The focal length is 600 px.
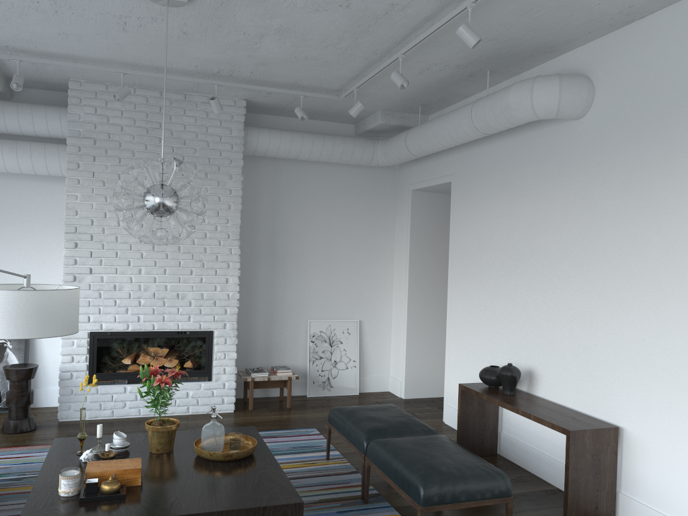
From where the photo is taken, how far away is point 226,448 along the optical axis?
3763mm

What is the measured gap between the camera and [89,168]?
18.5 feet

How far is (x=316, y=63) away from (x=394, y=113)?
67.7 inches

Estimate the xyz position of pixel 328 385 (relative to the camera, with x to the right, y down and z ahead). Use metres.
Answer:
(-0.18, 1.50, 6.98)

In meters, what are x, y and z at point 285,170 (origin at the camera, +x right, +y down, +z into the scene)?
(-0.67, -1.00, 6.87)

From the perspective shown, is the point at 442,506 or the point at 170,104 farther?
the point at 170,104

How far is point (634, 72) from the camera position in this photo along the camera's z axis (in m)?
3.83

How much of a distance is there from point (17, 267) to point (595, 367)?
17.7 feet

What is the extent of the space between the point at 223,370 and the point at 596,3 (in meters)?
4.58

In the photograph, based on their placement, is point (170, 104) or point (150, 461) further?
point (170, 104)

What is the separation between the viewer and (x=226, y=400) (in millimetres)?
6092

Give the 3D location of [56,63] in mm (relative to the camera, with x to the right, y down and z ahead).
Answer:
(-2368, -1600, 4900)

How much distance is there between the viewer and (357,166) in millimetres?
7156

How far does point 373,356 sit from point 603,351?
3.57 meters

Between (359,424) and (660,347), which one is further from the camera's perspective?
(359,424)

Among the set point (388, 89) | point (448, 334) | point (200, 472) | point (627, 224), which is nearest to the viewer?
point (200, 472)

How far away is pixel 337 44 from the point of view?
4433mm

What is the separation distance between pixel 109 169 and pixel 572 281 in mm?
4257

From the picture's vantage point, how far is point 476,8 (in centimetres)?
372

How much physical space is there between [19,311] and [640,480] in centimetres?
359

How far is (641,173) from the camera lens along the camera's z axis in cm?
375

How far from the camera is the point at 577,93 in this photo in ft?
13.6

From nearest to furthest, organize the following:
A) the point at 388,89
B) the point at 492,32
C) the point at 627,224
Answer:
1. the point at 627,224
2. the point at 492,32
3. the point at 388,89
